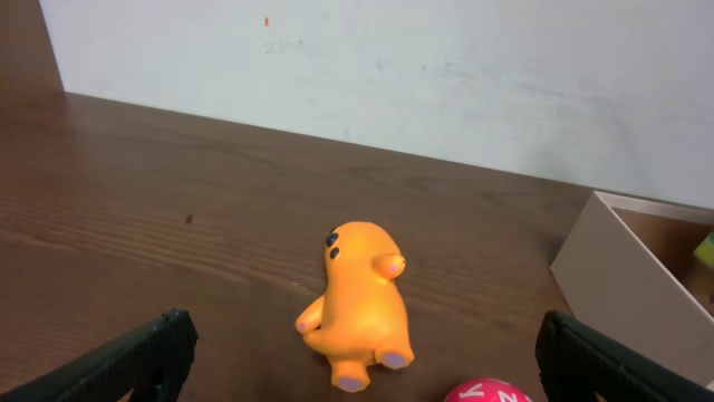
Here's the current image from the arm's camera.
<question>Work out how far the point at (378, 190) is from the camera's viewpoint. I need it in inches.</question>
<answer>19.5 inches</answer>
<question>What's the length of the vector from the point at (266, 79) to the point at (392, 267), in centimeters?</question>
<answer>44.0 centimeters</answer>
